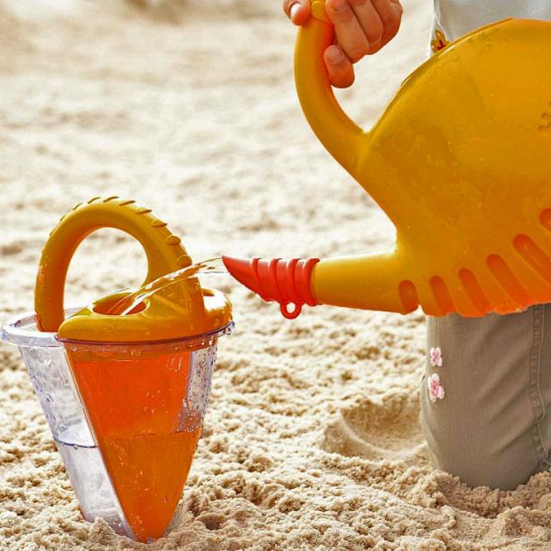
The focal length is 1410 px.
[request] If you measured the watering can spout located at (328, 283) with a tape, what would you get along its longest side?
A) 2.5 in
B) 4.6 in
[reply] B
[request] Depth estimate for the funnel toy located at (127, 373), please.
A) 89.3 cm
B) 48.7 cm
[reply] A
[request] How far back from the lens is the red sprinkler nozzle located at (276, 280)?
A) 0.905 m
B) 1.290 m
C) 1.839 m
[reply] A
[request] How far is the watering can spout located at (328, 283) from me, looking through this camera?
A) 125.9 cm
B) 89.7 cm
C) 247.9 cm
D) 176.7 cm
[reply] B
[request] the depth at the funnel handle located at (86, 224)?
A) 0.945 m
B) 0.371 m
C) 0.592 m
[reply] A
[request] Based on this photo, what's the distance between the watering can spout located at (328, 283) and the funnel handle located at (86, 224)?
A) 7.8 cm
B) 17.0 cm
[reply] B
